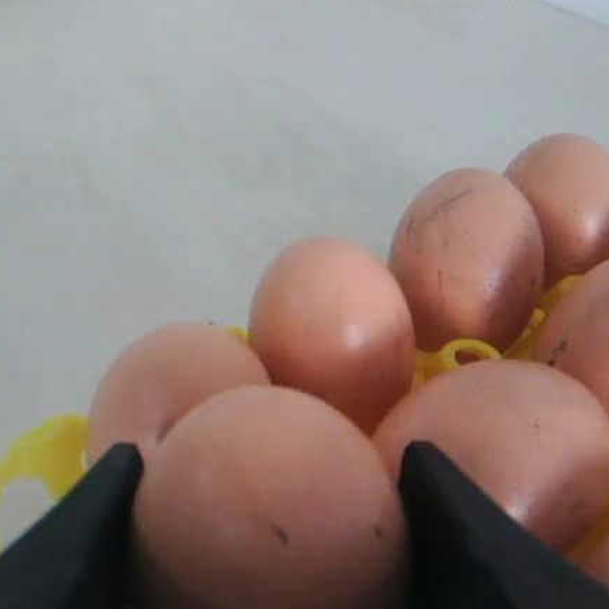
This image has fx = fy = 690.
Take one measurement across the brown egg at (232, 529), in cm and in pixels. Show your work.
Real size: about 3.8 cm
Opposite edges: (133, 529), (404, 529)
Size in pixels = 404 - 133 = 271 px
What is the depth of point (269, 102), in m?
0.384
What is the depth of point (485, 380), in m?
0.144
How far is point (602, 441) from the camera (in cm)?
14.0
